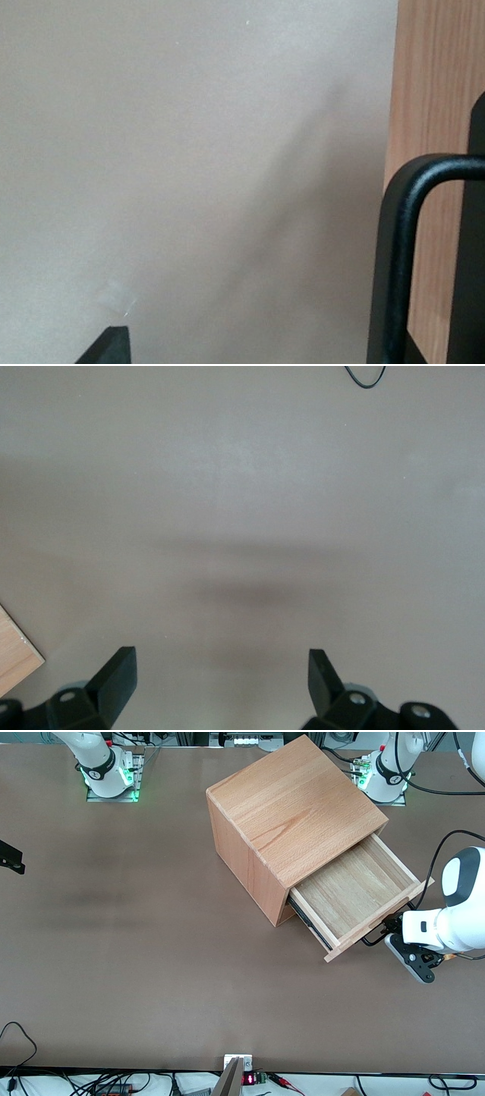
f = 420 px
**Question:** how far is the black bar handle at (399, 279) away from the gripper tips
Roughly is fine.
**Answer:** 73 millimeters

